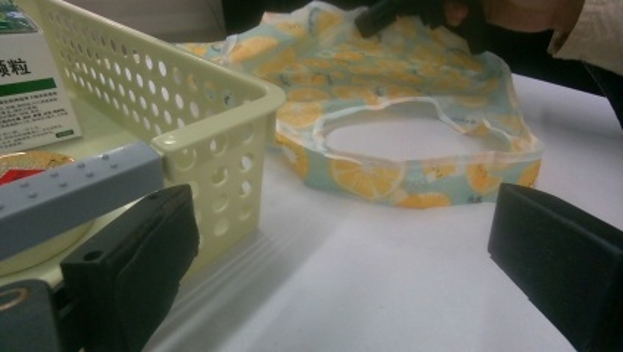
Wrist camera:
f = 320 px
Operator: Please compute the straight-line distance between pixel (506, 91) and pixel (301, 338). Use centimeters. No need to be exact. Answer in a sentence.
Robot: The actual distance between pixel (506, 91) and pixel (301, 338) is close to 33 centimeters.
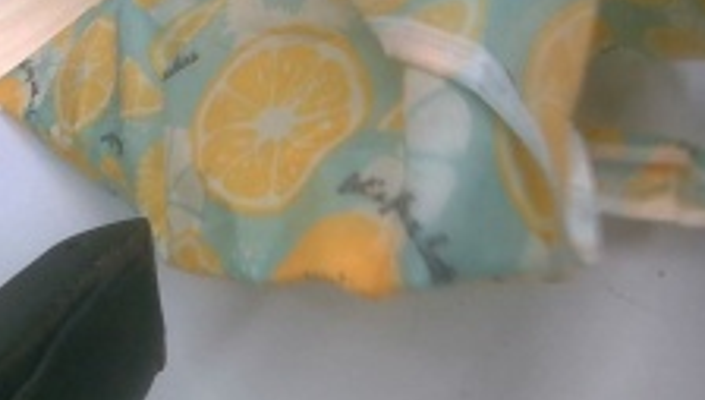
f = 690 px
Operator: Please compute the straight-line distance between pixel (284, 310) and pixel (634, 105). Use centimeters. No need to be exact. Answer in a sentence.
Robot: The actual distance between pixel (284, 310) and pixel (634, 105) is close to 21 centimeters.
